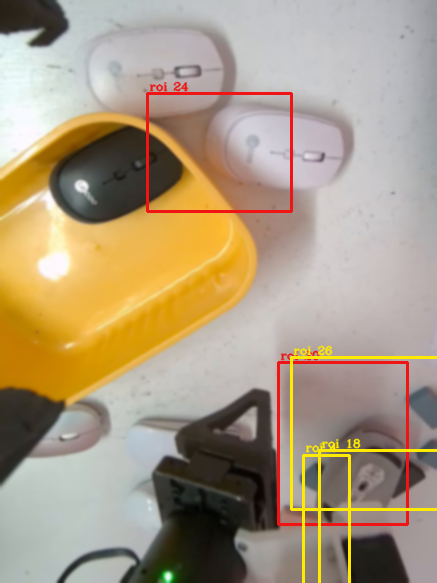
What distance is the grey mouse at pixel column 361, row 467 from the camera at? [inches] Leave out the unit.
16.8
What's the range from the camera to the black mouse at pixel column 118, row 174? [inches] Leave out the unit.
11.6
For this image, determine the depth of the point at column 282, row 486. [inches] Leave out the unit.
19.6
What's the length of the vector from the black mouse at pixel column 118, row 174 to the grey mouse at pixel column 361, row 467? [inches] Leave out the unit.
14.0
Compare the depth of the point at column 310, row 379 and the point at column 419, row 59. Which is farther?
point at column 310, row 379
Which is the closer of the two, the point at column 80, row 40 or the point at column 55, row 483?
point at column 80, row 40
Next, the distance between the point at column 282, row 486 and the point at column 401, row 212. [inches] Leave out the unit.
13.4
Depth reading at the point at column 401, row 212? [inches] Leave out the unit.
12.6
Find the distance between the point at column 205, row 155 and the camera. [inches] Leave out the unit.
12.0
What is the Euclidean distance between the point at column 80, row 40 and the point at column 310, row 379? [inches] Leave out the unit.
14.1
